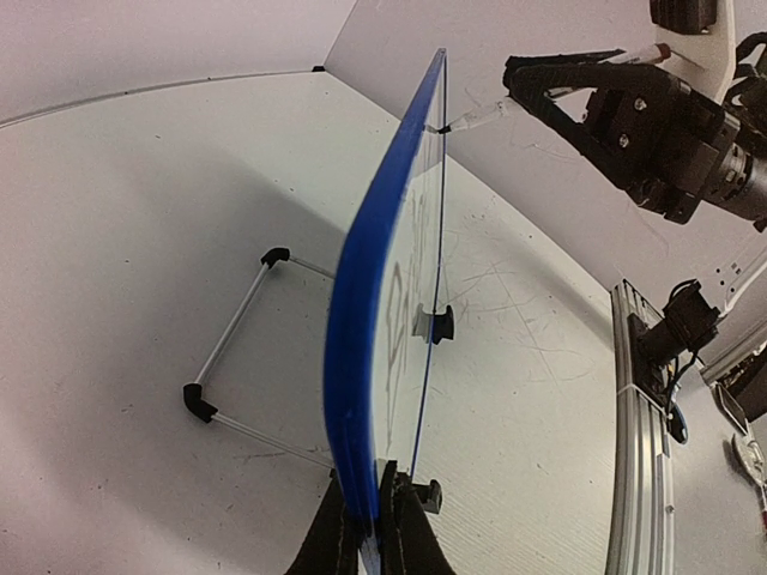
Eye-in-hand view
the marker at (653, 54) along-axis distance ahead of gripper: 124 mm
Tool tip up/down in camera frame to the marker at (653, 54): up
gripper lateral delta to the marker at (653, 54): 141 mm to the right
